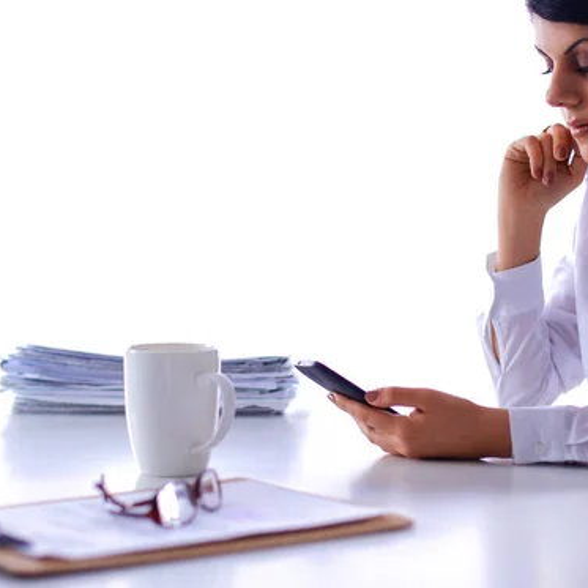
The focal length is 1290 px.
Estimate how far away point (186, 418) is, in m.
1.23
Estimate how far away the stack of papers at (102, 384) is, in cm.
166.8
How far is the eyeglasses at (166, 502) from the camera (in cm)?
100.0
